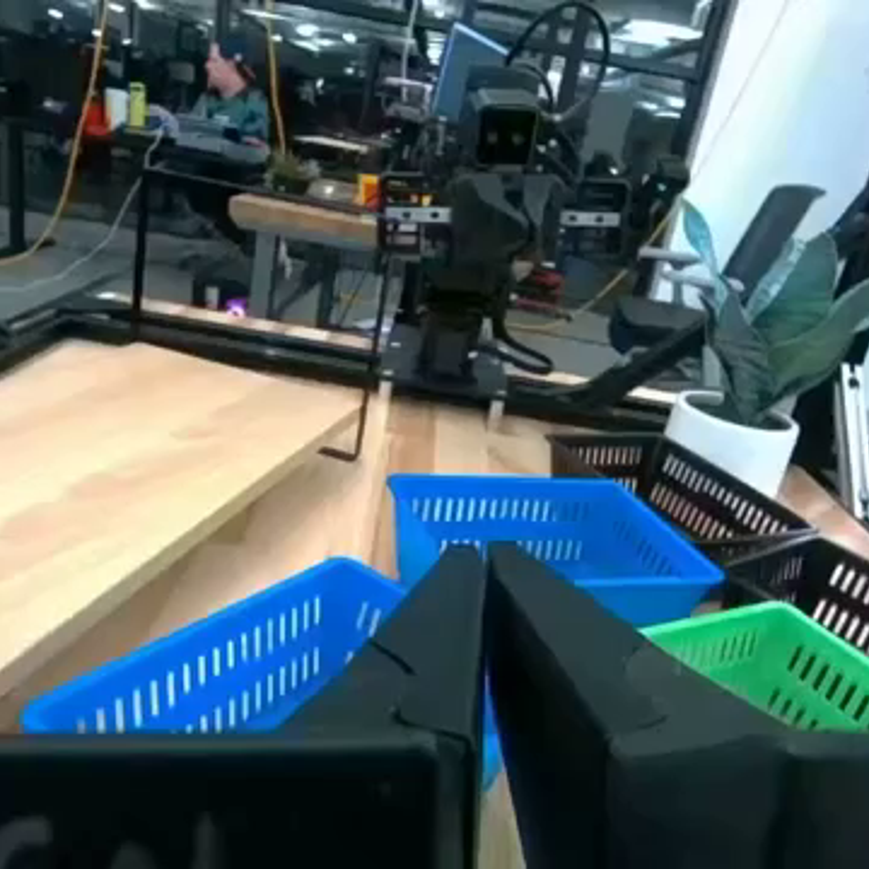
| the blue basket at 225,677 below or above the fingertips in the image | below |
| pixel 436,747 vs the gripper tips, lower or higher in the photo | lower |
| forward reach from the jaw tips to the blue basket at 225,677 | 156 mm |
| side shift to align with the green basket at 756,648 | right by 159 mm |
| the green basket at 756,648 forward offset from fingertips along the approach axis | 227 mm |
